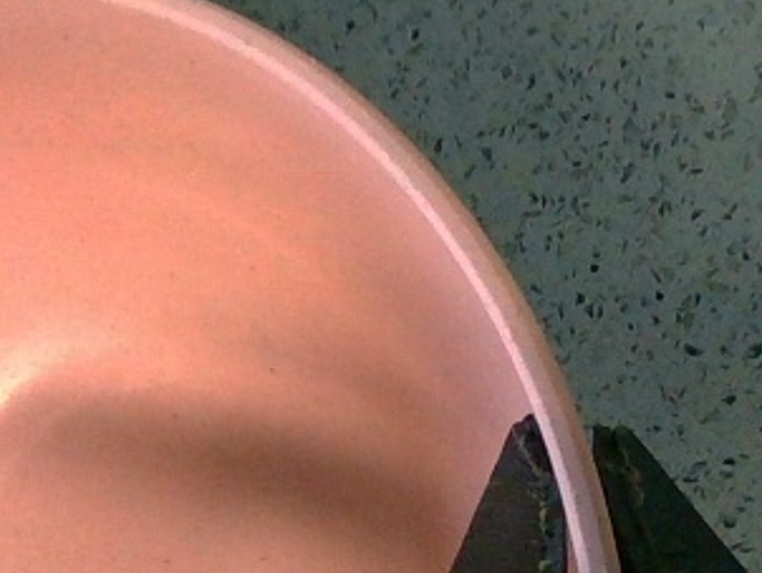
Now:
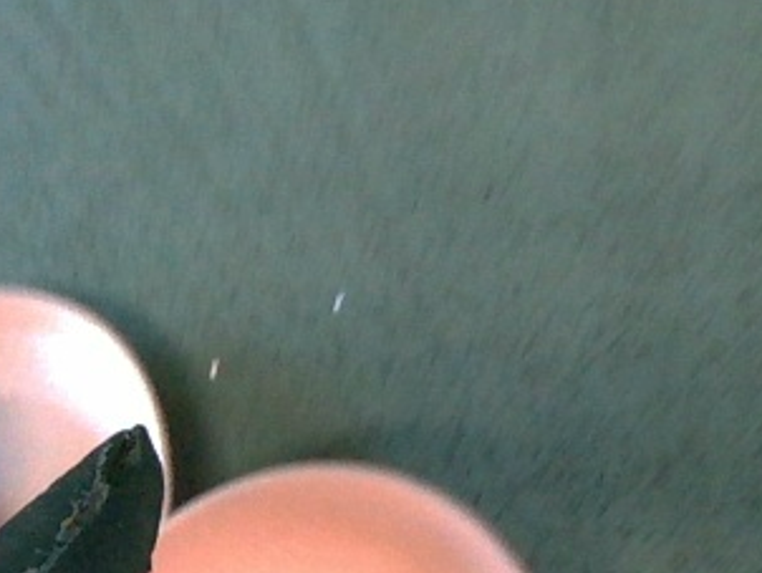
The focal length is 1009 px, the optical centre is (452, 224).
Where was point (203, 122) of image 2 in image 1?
out of view
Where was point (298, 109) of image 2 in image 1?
out of view
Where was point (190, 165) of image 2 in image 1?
out of view
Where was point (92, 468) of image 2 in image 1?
on the gripper
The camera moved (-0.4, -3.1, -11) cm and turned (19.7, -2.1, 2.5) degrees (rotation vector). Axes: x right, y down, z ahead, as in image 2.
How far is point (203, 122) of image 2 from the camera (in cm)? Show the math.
Match in image 1: out of view, so can't triangulate
Estimated depth ≈ 42.7 cm
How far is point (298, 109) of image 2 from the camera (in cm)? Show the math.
Match in image 1: out of view, so can't triangulate
Estimated depth ≈ 41.7 cm
